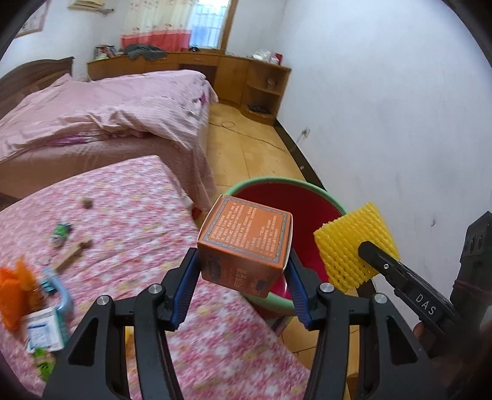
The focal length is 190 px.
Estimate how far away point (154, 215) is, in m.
0.249
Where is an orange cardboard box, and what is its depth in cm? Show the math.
Pixel: (246, 242)
Endpoints: (199, 233), (287, 259)
Size in the image = √((287 − 199)² + (259 − 233)²) = 92 px
True size ≈ 5.0 cm
Depth = focal length × true size / size in the image = 190 × 5.0 / 92 = 10.3 cm
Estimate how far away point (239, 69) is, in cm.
215.9
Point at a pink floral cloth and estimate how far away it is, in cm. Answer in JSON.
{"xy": [138, 222], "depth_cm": 23.5}
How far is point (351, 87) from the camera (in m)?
0.914
